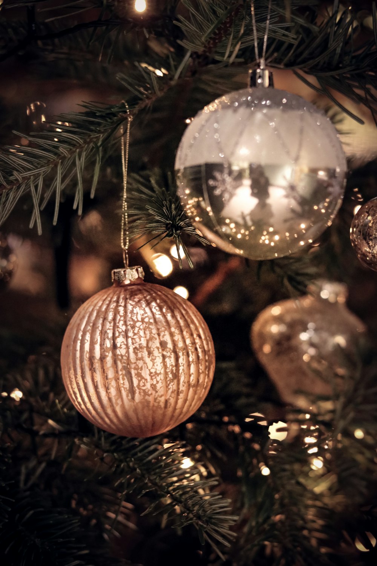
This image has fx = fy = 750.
At its longest, the gold metal ornament cap at 127,276 measures roughly 1.6 cm.
Width-wise, the ornament at left edge at 137,357 comes in at 7.3 cm.
At full length, the gold hanging cord at 125,186 measures close to 8.5 cm.
The estimated depth of the gold metal ornament cap at 127,276 from the camera is 37.6 cm.
